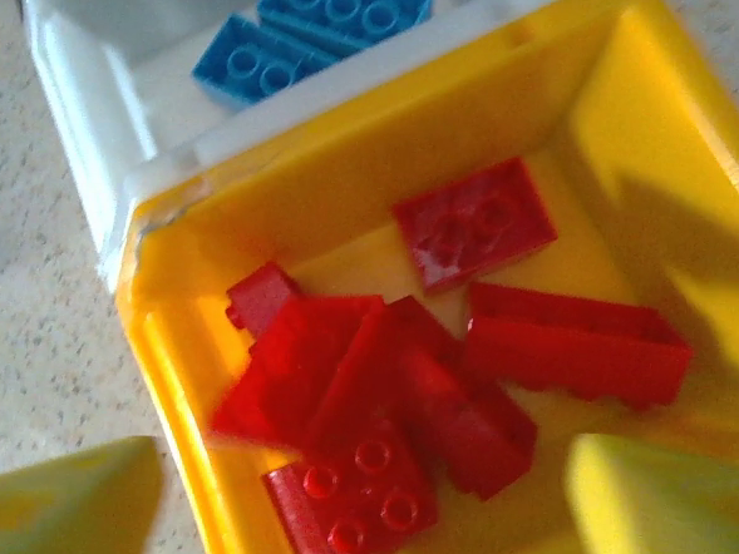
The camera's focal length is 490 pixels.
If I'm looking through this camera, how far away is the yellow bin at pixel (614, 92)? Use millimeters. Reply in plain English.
The camera is 135 mm from the yellow bin at pixel (614, 92).
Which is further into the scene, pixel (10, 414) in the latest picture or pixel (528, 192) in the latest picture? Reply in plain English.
I'd go with pixel (10, 414) in the latest picture.
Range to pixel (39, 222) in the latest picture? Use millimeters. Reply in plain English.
Close to 217 mm.
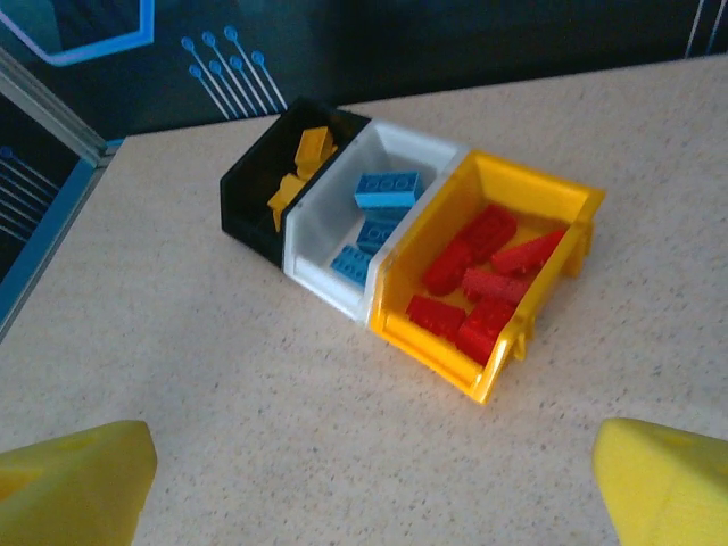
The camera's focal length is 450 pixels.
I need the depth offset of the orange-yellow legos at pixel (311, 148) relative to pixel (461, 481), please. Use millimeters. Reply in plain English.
166 mm farther.
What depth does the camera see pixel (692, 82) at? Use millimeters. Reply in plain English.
That's 447 mm.
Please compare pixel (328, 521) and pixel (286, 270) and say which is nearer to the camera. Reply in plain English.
That's pixel (328, 521).
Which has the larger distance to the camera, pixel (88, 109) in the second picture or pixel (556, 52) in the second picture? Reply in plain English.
Pixel (88, 109) in the second picture, I'd say.
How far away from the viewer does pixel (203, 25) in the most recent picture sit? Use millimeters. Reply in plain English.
Close to 573 mm.
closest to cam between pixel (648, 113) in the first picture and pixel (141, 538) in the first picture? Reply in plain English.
Pixel (141, 538) in the first picture is in front.
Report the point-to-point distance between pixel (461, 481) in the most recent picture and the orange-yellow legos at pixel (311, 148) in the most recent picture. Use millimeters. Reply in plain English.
Around 373 mm, point to point.
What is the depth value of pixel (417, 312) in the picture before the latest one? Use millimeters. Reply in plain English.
Looks like 159 mm.
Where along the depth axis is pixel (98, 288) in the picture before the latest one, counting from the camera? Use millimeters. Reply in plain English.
It's about 208 mm away.
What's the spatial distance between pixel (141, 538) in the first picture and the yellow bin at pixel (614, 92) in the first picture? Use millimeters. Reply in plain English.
The distance is about 152 mm.
